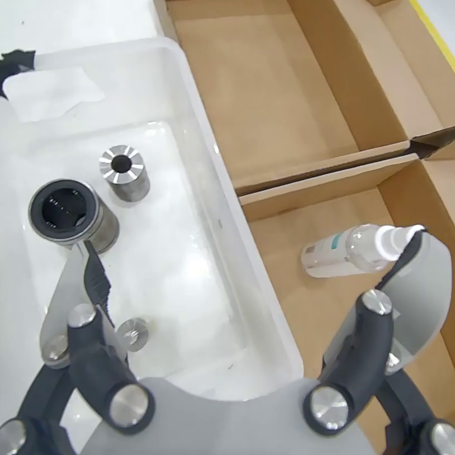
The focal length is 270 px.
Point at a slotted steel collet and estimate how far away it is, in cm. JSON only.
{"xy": [123, 174], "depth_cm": 23.6}
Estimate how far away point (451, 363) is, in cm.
29.8
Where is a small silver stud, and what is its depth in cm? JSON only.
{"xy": [133, 331], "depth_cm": 20.8}
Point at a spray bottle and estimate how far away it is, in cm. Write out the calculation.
Location: (339, 252)
Edges: (359, 225), (365, 273)
Span in pixels = √((365 - 359)² + (273 - 225)²) = 48 px
Actual span ≈ 3.9 cm
Distance = focal length · actual span / span in pixels = 270 · 3.9 / 48 = 21.9 cm
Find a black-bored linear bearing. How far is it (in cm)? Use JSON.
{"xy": [72, 214], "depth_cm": 24.3}
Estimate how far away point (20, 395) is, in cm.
21.8
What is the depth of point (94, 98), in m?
0.250
